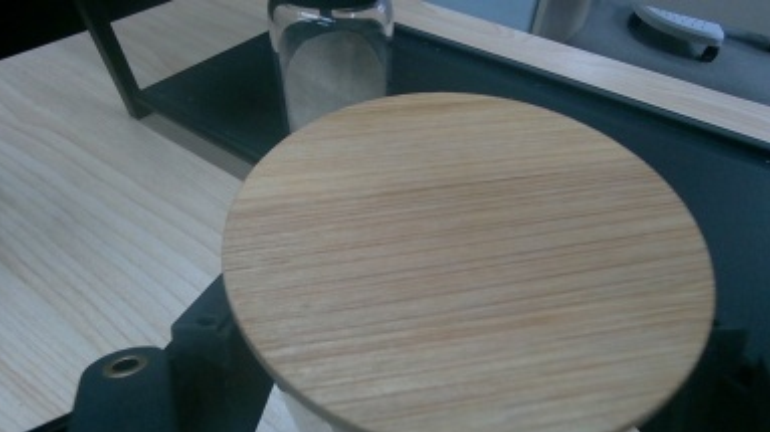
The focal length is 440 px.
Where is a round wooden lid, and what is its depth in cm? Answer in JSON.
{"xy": [465, 272], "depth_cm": 7.0}
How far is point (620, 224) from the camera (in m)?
0.08
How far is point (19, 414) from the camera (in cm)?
15.3
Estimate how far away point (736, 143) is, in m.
0.26
